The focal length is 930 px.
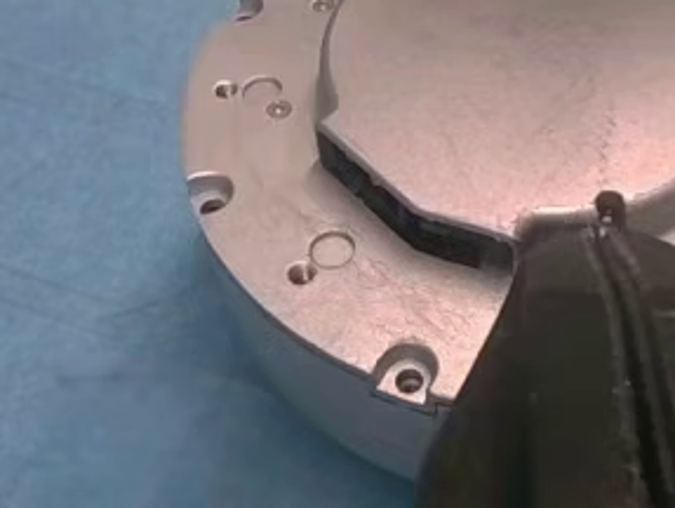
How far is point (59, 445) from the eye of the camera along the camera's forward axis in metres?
0.14

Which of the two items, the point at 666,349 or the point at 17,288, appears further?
the point at 17,288

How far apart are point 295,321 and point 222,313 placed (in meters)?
0.04

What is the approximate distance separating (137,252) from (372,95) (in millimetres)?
60

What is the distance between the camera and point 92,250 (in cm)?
15.9

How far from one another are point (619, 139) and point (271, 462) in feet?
0.22

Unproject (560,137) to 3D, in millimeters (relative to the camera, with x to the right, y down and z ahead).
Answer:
(27, -14, 107)

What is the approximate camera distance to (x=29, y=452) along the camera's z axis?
13.9 cm

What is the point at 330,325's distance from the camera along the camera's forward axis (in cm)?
10.5

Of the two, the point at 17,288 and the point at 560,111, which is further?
the point at 17,288

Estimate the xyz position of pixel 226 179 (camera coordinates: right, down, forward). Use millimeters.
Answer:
(-13, -9, 120)

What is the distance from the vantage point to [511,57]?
115mm

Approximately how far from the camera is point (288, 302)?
0.354ft

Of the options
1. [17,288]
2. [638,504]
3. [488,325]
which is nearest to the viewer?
[638,504]

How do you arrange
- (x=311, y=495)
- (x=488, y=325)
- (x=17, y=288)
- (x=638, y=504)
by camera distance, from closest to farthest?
(x=638, y=504)
(x=488, y=325)
(x=311, y=495)
(x=17, y=288)

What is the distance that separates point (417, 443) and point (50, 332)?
6.7 centimetres

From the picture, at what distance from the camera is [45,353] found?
148 millimetres

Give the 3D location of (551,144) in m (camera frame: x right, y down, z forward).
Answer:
(0.025, -0.013, 0.107)

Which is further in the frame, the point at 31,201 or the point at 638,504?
the point at 31,201

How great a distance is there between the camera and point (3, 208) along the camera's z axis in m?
0.17

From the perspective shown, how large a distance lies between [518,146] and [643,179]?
0.01 meters

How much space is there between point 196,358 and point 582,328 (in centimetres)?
8.3

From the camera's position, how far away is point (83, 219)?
0.16 m
